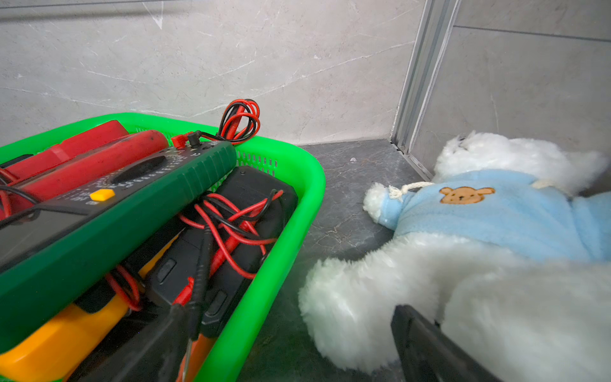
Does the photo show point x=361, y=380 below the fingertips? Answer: Yes.
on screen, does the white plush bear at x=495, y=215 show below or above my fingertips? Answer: Above.
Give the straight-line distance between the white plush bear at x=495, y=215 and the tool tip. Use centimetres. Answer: 17 cm.
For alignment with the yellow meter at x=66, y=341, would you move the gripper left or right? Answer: Left.
